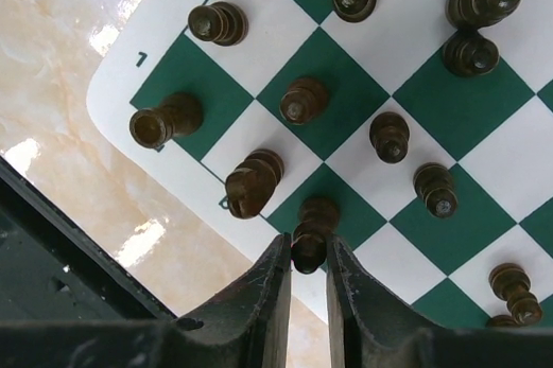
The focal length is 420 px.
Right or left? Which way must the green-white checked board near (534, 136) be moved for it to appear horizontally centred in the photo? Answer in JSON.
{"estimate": "left"}

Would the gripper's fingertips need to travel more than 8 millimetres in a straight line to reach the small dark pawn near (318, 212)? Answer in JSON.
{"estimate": true}

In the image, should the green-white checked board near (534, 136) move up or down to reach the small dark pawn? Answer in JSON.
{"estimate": "down"}

